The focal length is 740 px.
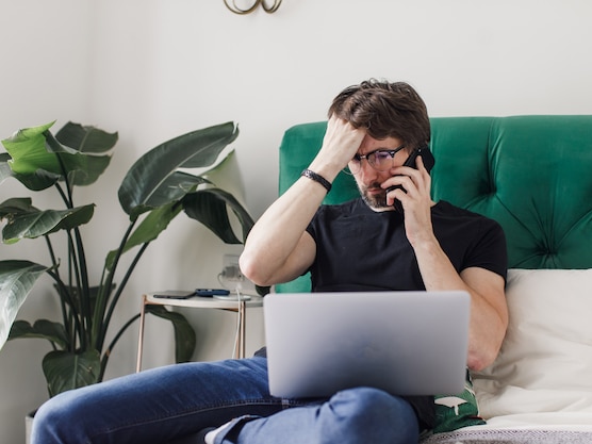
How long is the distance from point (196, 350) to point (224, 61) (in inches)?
38.4

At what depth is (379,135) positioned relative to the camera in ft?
5.26

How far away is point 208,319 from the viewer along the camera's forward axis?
8.16ft

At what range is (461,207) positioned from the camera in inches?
71.7

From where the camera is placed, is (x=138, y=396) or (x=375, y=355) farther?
(x=138, y=396)

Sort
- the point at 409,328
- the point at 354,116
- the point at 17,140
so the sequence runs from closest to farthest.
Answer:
the point at 409,328, the point at 354,116, the point at 17,140

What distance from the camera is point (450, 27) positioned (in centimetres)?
211

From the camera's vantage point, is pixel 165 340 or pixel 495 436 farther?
pixel 165 340

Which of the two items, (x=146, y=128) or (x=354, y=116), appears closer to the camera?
(x=354, y=116)

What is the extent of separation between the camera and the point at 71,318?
2.39 m

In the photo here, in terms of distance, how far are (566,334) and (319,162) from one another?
2.04 ft

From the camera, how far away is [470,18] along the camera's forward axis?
2082mm

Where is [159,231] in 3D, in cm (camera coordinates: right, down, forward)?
(-43, 3, 235)

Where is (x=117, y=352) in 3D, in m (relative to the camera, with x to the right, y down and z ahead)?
(-0.64, 0.47, 2.66)

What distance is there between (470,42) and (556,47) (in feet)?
0.77

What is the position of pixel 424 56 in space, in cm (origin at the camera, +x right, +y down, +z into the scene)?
(37, -48, 214)

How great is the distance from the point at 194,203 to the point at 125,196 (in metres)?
0.21

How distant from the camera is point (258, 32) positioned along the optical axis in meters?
2.42

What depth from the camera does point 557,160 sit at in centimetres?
173

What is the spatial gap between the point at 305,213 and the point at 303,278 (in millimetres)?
347

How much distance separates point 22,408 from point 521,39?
76.0 inches

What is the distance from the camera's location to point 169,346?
256cm

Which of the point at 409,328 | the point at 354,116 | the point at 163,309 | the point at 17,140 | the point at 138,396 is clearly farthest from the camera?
the point at 163,309
